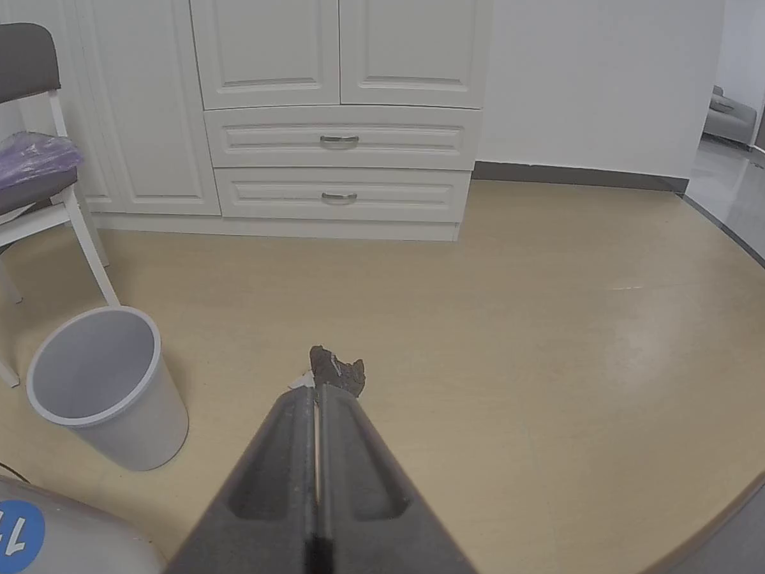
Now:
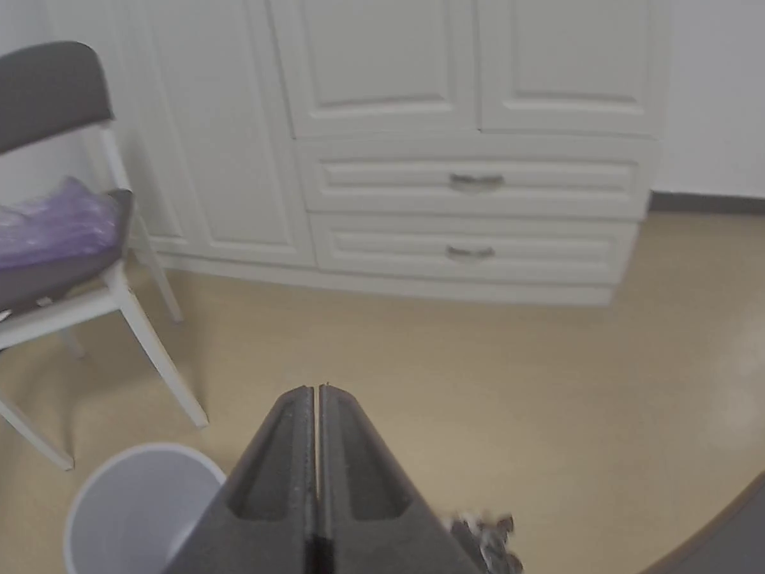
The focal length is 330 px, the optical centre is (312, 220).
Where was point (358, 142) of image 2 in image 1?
[252, 111]
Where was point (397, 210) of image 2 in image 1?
[282, 165]
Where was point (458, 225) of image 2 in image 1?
[328, 176]
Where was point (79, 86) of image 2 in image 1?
[36, 58]
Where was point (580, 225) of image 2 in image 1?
[422, 175]
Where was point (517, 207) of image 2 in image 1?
[371, 161]
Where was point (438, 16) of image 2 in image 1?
[312, 21]
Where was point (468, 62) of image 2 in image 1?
[332, 54]
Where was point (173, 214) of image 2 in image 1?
[101, 175]
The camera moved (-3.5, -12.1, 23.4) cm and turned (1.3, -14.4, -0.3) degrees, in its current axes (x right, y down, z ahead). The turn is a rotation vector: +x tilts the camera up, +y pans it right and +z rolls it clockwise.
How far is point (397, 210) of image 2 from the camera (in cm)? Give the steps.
Same point in image 1: (282, 165)
Lens distortion: small
Corrected for the turn = (282, 165) rotated by (-1.3, 14.4, 0.3) degrees = (366, 172)
Shift in y = 172 - 210 = -38 px
Pixels from centre = 172 - 220 = -48 px
Depth = (focal length * move down - pixels from centre * move ahead) / shift = (330 * (-12.1) - (-48) * 23.4) / (-38) = (-3993 - (-1123.2)) / (-38) = -2869.8 / (-38) = 75.5 cm
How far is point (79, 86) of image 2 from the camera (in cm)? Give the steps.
Same point in image 1: (36, 58)
Lens distortion: too large to triangulate
Depth ~ 59.6 cm
